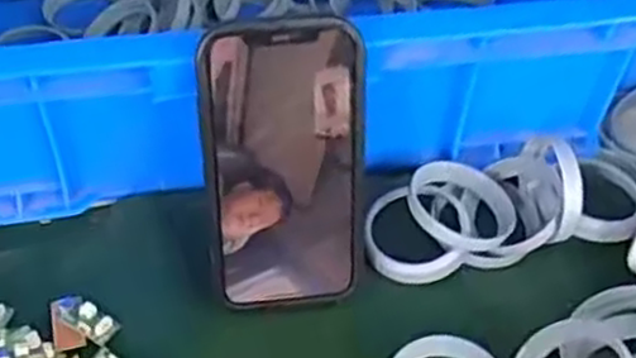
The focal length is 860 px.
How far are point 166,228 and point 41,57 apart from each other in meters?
0.12

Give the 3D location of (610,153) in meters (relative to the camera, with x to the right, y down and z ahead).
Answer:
(0.174, -0.015, 0.518)

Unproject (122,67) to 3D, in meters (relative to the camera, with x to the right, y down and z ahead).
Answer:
(-0.095, -0.054, 0.411)

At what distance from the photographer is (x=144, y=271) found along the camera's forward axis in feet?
1.52

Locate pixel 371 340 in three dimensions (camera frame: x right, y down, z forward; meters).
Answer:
(0.027, 0.082, 0.437)

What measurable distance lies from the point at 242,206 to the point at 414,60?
0.368 feet

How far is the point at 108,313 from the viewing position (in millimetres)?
443

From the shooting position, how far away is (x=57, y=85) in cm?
40.9

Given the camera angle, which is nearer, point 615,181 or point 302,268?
point 302,268

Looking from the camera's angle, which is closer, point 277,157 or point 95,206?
point 277,157

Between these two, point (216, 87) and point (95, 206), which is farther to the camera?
point (95, 206)

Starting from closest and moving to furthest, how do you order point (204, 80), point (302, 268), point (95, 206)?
point (204, 80), point (302, 268), point (95, 206)

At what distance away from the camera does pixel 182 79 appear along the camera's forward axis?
1.344 ft

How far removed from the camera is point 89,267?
464mm

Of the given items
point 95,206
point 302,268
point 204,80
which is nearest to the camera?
point 204,80

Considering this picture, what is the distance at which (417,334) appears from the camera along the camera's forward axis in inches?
17.31

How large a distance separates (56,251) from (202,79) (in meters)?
0.15

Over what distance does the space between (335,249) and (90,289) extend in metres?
0.13

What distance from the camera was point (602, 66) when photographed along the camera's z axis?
47.6 cm

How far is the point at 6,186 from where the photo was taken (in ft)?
1.52

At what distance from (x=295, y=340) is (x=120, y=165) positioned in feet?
0.46

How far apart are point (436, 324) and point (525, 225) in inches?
3.52

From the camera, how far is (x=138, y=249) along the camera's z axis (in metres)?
0.47
